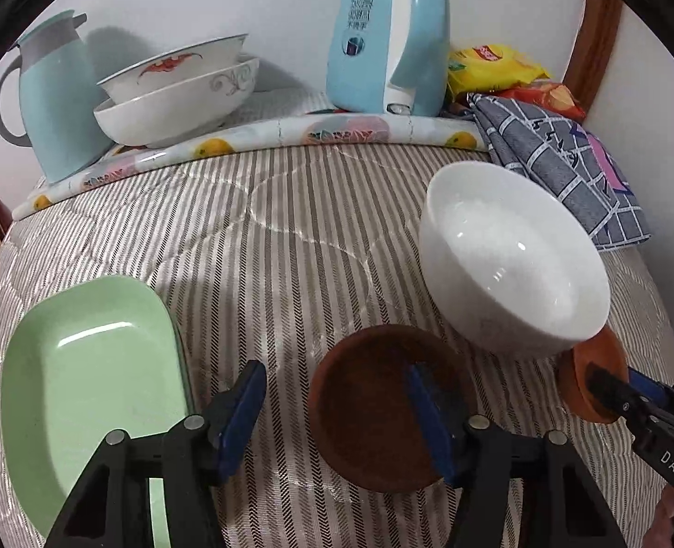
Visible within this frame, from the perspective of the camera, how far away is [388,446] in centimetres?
10.3

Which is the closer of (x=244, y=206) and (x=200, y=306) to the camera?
(x=200, y=306)

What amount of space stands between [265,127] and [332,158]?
0.223 ft

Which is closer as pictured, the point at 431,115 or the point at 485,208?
the point at 485,208

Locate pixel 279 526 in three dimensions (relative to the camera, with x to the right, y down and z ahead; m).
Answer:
(-0.026, 0.114, 0.090)

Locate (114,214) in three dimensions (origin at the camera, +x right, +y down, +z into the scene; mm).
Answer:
(-199, -58, 195)

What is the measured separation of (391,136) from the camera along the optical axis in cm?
24.5

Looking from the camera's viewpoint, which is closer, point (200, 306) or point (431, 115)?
point (200, 306)

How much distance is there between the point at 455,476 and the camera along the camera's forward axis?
0.057m

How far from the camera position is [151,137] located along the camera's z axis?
0.206 metres

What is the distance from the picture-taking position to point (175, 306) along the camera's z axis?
0.497ft

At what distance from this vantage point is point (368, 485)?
8.4 centimetres

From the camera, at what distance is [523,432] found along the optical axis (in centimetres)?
11.8

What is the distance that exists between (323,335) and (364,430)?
56 millimetres

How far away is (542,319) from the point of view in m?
0.138

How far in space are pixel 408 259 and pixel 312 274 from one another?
0.202ft

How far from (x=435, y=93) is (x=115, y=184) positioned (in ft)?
1.165

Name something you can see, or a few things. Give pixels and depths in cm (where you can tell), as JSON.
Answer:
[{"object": "blue kettle", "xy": [387, 40]}, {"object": "light blue jug", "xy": [57, 105]}, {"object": "green rectangular plate", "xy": [85, 379]}, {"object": "large white bowl", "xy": [513, 253], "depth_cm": 16.4}, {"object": "dark brown bowl", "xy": [369, 403], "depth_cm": 11.4}]
